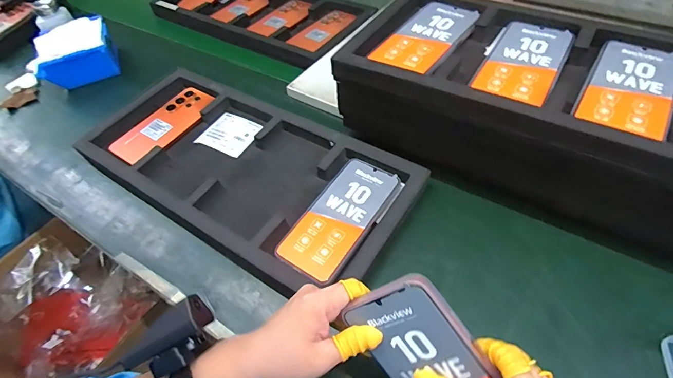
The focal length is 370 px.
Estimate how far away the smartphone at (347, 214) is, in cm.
45.7
